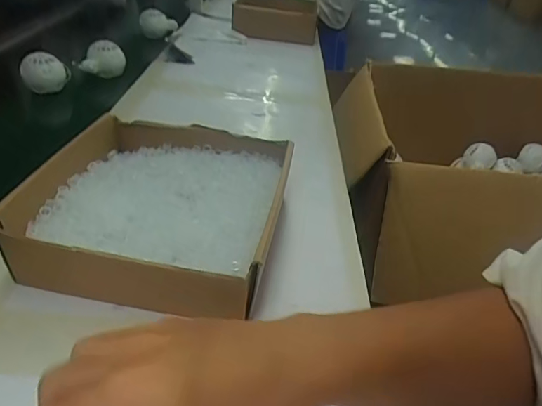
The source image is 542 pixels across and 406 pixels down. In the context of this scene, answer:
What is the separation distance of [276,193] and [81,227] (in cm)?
17.7

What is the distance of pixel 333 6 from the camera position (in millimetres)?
2305

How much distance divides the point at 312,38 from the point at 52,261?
2.932ft

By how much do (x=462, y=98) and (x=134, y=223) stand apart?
881mm

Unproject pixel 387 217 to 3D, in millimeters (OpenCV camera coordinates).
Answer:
(154, 19, 573)

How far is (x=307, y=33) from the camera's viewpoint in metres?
1.047

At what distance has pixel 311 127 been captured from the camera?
67.2 cm

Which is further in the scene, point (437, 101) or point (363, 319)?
point (437, 101)

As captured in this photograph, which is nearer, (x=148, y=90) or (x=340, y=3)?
(x=148, y=90)

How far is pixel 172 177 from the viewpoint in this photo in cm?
44.3

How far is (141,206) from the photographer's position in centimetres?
40.6

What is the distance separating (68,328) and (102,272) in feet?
0.182

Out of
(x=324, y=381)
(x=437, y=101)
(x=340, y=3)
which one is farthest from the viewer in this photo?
(x=340, y=3)

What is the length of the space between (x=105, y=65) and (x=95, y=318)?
0.546 metres

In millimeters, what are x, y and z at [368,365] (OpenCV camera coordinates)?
(54, 91, 241)

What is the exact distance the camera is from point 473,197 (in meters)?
0.546

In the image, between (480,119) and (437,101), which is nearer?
(437,101)

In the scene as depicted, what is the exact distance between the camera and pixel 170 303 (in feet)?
1.071

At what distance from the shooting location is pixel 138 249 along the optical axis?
36.6 cm

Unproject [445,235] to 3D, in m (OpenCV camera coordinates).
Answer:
(0.228, 0.043, 0.566)

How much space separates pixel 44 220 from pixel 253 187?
0.183 m

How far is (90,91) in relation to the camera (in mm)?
751

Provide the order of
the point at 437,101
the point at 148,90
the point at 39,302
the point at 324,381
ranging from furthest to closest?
the point at 437,101 → the point at 148,90 → the point at 39,302 → the point at 324,381
